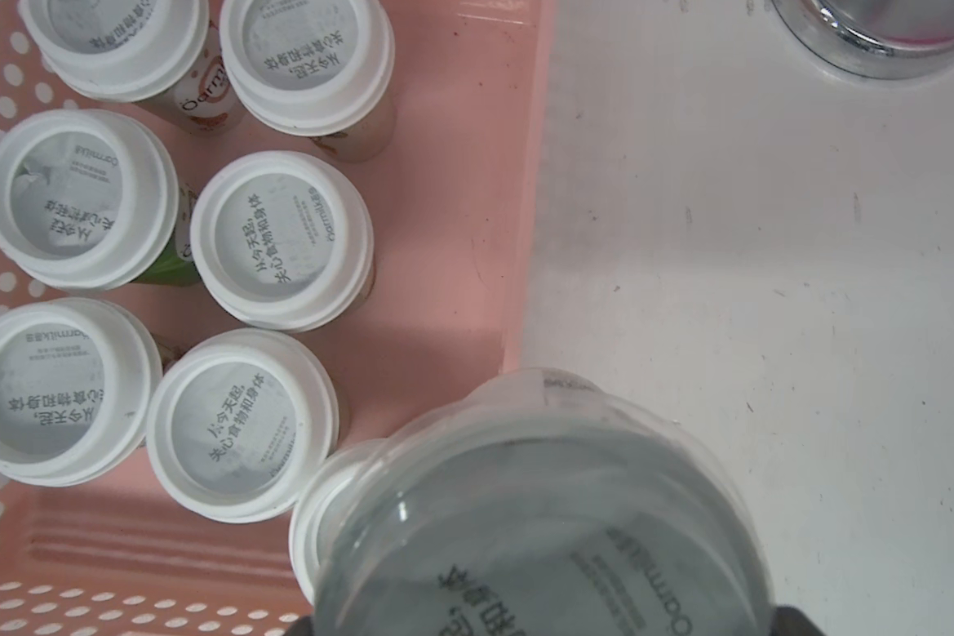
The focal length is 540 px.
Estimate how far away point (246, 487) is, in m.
0.220
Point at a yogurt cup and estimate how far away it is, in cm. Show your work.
Pixel: (283, 225)
Edge pixels: (191, 241), (374, 241)
Apparent size = 374 − 191 = 183 px
Physical size ≈ 7.4 cm
Distance = focal length × physical size / apparent size = 540 × 7.4 / 183 = 21.8 cm
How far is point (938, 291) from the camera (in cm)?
31.9
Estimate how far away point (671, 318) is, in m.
0.311
